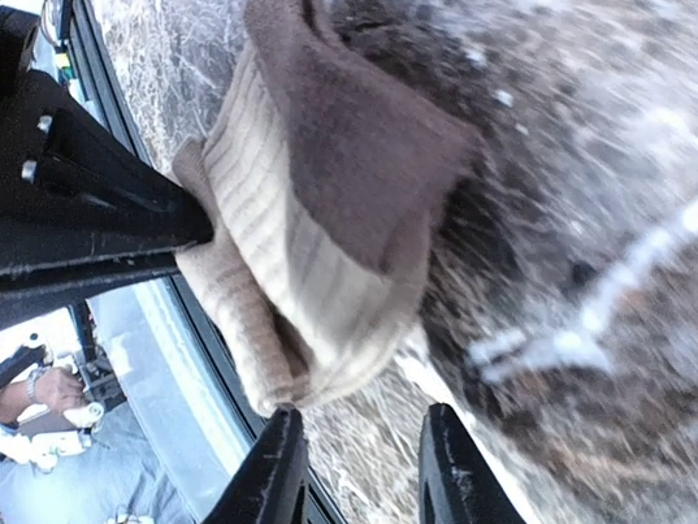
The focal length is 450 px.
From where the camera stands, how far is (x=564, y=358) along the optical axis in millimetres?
73

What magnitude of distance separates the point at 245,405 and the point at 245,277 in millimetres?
99

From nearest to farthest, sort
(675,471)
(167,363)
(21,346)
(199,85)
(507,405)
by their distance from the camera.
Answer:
(675,471) → (507,405) → (199,85) → (167,363) → (21,346)

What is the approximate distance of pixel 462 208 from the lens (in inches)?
3.18

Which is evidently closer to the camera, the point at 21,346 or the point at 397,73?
the point at 397,73

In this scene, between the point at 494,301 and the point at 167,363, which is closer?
the point at 494,301

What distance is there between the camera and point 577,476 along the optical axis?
7.7cm

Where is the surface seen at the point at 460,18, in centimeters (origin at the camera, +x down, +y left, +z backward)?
(-4.2, -1.9, -6.8)

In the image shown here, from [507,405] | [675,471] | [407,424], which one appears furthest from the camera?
[407,424]

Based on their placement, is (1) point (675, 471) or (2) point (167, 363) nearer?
(1) point (675, 471)

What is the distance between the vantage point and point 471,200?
0.08 m

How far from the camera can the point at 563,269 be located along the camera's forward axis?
0.07 metres

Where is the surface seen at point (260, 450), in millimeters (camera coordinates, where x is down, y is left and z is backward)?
(28, 13, -62)

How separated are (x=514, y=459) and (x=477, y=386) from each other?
20 mm

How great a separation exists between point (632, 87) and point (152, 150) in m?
0.20

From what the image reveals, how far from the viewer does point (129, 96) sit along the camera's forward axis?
0.20 m

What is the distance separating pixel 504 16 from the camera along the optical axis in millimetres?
62

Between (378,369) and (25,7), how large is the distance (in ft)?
1.47

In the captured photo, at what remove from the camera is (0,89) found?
0.289ft

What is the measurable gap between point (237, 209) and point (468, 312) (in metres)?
0.07

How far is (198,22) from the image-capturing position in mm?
132

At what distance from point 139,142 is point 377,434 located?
7.15 inches

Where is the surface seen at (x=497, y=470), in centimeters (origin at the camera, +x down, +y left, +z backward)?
(4.9, -3.5, -9.3)
